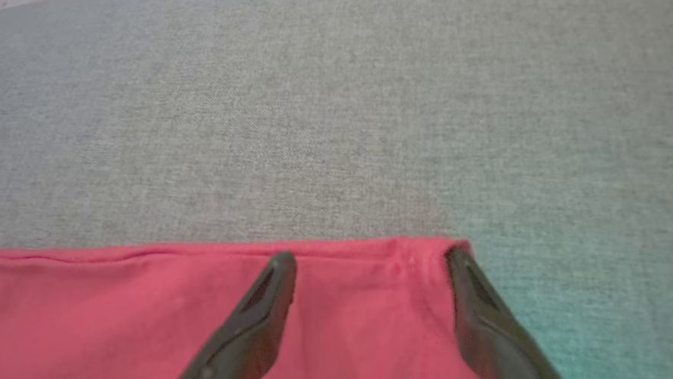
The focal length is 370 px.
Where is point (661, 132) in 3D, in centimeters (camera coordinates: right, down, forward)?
(10.2, -1.9, 11.0)

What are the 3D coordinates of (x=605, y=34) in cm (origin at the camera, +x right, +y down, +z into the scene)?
(9.9, -5.7, 13.4)

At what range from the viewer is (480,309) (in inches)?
3.13

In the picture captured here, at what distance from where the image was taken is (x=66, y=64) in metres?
0.20

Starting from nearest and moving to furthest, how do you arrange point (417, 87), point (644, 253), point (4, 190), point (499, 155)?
point (644, 253), point (499, 155), point (417, 87), point (4, 190)

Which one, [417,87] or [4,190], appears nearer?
[417,87]

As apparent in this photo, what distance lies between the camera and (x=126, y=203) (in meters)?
0.14

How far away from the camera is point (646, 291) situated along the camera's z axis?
0.09m

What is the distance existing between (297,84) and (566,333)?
126mm

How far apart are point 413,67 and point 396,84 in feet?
0.03

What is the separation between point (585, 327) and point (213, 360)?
93 millimetres

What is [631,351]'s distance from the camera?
86 mm

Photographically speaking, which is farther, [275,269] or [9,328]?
[9,328]

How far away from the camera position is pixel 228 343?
0.245 ft

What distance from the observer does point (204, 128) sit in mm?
152

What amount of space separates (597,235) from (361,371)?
0.08 metres

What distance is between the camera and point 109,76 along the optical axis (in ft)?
0.60

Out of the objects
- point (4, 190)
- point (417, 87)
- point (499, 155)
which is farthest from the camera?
point (4, 190)

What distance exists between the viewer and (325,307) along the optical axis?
107mm

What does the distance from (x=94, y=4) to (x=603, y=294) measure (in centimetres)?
27.9

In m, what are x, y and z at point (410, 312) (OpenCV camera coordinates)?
(0.021, 0.034, 0.100)

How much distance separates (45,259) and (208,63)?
99 mm
